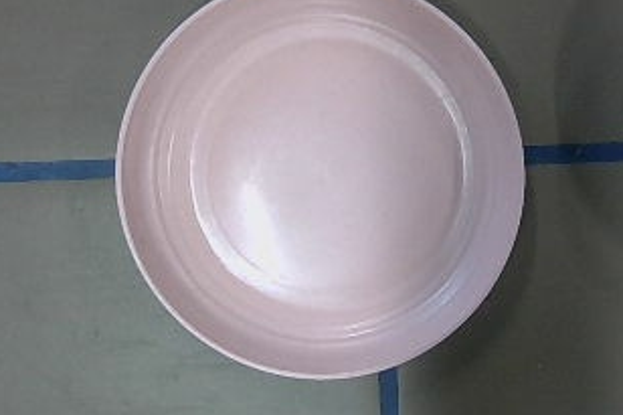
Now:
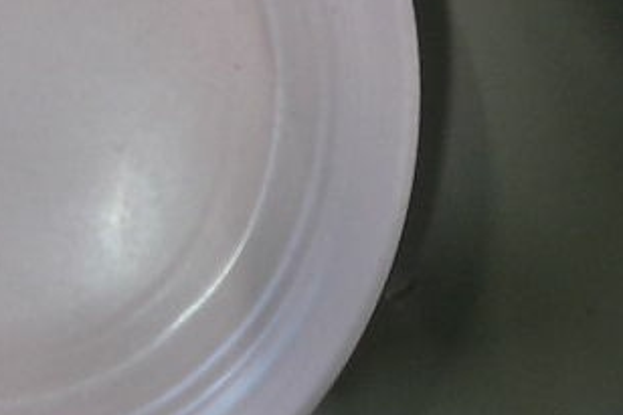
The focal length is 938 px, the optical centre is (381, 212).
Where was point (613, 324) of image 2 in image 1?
[567, 327]
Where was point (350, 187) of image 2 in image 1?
[477, 248]
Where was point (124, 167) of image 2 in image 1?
[386, 217]
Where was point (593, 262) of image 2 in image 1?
[565, 300]
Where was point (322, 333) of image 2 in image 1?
[453, 303]
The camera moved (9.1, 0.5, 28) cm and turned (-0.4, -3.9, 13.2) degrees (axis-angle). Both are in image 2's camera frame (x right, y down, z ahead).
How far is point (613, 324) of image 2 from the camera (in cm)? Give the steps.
In image 1: (567, 327)
Lens distortion: small
With the camera's turn undone = (567, 327) rotated by (0.4, 3.9, -13.2) degrees = (655, 269)
Shift in y = 269 - 324 = -55 px
Pixels from centre = 269 - 212 = 57 px
Depth = (focal length * move down - pixels from centre * move ahead) / shift = (938 * 0.5 - 57 * 28) / (-55) = (469 - 1596) / (-55) = -1127 / (-55) = 20.5 cm
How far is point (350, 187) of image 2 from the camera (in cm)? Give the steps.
In image 1: (477, 248)
Lens distortion: small
With the camera's turn undone = (477, 248) rotated by (0.4, 3.9, -13.2) degrees = (546, 211)
Shift in x = 546 - 350 = 196 px
Pixels from centre = 546 - 381 = 165 px
Depth = (focal length * move right - pixels from centre * move ahead) / shift = (938 * 9.1 - 165 * 28) / 196 = (8535.8 - 4620) / 196 = 3915.8 / 196 = 20.0 cm
